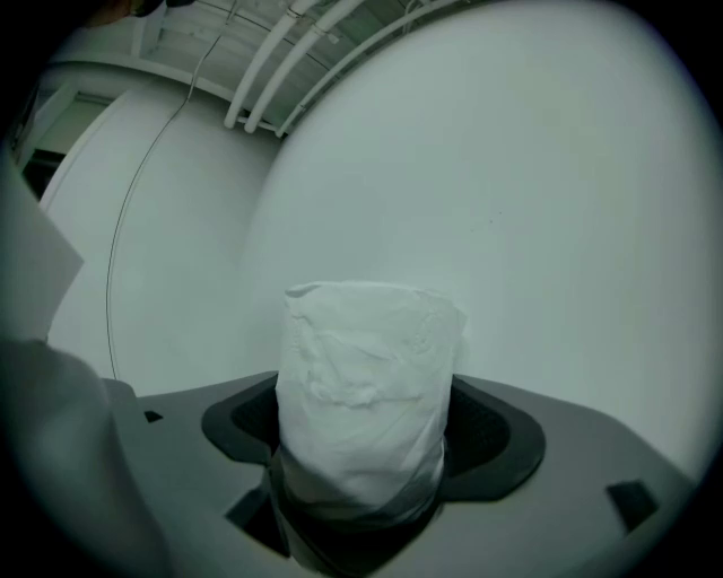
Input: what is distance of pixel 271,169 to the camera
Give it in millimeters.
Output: 957
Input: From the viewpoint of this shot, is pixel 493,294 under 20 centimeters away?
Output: yes
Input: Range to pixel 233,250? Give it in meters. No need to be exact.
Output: 0.88
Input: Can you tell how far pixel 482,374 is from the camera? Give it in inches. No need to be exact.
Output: 4
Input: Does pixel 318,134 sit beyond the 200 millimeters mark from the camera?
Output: yes
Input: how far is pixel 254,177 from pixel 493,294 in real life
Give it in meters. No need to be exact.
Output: 1.49
